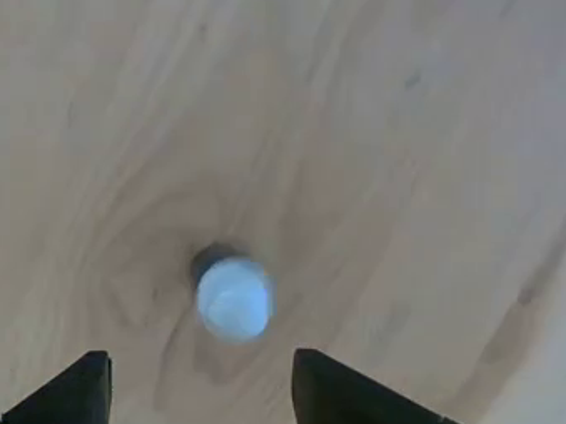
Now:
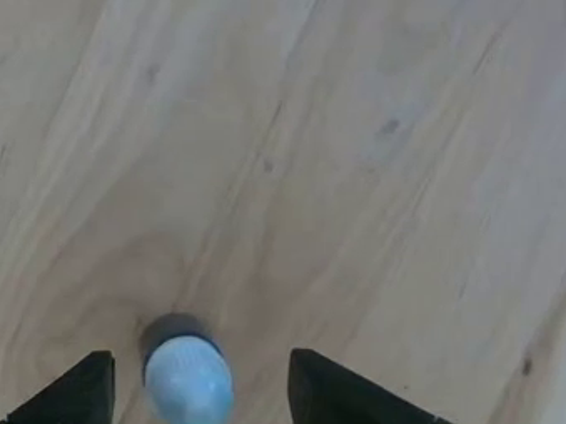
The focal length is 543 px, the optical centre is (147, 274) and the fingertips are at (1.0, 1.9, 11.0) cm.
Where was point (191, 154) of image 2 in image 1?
[235, 105]
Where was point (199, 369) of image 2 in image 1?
[244, 286]
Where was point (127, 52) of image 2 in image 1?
[181, 14]
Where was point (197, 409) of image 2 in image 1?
[241, 323]
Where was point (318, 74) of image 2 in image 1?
[350, 31]
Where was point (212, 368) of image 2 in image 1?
[255, 285]
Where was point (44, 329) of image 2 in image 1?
[106, 258]
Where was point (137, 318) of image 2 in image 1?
[188, 247]
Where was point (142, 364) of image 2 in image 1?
[193, 285]
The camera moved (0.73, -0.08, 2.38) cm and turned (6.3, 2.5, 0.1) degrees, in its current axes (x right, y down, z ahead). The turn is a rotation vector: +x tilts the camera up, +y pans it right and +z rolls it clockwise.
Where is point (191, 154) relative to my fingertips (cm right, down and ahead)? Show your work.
Match in image 1: (235, 105)
Lens distortion: small
With the camera's turn undone = (235, 105) rotated by (-6.3, -2.5, -0.1) degrees = (209, 169)
Shift in x = 209 − 191 = 18 px
Pixels from centre = 209 − 147 = 62 px
Depth = (focal length × move right − pixels from centre × move ahead) ÷ shift = (543 × 0.73 − 62 × 2.38) ÷ 18 = (396.39 − 147.56) ÷ 18 = 248.83 ÷ 18 = 13.8 cm
Right of the camera = (x − centre x) × depth ÷ focal length = (191 − 147) × 13.8 ÷ 543 = 1.1 cm
Down from the camera = (y − centre y) × depth ÷ focal length = (154 − 274) × 13.8 ÷ 543 = -3.0 cm
From the fingertips = (right, down, depth) − fingertips = (1.1, -3.0, 13.8) − (1.0, 1.9, 11.0) = (0.1, -4.9, 2.8) cm
Would the fingertips close on that exact spot? no
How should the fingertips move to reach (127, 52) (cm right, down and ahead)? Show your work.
Match in image 1: (181, 14)
Lens distortion: small
With the camera's turn undone = (181, 14) rotated by (-6.3, -2.5, -0.1) degrees = (156, 84)
Shift in y = 84 − 52 = 32 px
Pixels from centre = 84 − 274 = -190 px
Depth = (focal length × move down − pixels from centre × move ahead) ÷ shift = (543 × (-0.08) − (-190) × 2.38) ÷ 32 = (-43.44 − (-452.2)) ÷ 32 = 408.76 ÷ 32 = 12.8 cm
Right of the camera = (x − centre x) × depth ÷ focal length = (127 − 147) × 12.8 ÷ 543 = -0.5 cm
Down from the camera = (y − centre y) × depth ÷ focal length = (52 − 274) × 12.8 ÷ 543 = -5.2 cm
From the fingertips = (right, down, depth) − fingertips = (-0.5, -5.2, 12.8) − (1.0, 1.9, 11.0) = (-1.5, -7.1, 1.8) cm
Would the fingertips close on that exact spot? no
